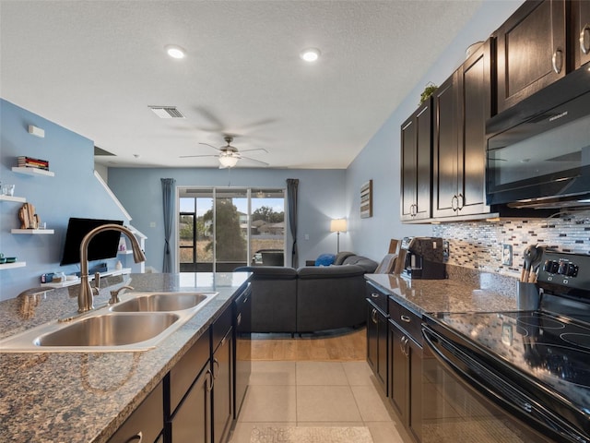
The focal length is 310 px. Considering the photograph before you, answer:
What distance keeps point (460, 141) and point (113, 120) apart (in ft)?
13.3

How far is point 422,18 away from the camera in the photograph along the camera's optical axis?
2070 mm

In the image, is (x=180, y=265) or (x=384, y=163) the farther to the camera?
(x=180, y=265)

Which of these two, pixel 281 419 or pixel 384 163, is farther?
pixel 384 163

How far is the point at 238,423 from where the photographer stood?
2.11 meters

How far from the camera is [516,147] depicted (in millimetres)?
1254

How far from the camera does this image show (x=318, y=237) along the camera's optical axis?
7.19m

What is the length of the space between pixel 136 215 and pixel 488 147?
712 cm

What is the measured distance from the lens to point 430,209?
6.93ft

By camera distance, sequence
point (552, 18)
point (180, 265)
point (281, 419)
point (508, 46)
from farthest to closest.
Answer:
point (180, 265)
point (281, 419)
point (508, 46)
point (552, 18)

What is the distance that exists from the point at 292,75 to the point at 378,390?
283 centimetres

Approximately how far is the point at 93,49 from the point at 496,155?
2.90 metres

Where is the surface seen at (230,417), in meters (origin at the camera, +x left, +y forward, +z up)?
(0.40, 1.89, -1.21)

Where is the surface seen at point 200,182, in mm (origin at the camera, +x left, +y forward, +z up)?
(2173, 7059, 901)

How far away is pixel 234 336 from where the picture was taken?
6.37 feet

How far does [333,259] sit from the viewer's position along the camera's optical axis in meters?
6.11

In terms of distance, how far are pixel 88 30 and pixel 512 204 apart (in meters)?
2.88

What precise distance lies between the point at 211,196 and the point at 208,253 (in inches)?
52.6

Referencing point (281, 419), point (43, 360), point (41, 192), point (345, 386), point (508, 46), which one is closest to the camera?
point (43, 360)

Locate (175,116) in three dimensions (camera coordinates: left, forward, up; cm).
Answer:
(148, 380, 130)

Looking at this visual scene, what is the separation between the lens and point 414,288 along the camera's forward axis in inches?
78.9

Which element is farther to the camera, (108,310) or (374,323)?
(374,323)

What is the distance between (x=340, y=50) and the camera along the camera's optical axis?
7.91 feet
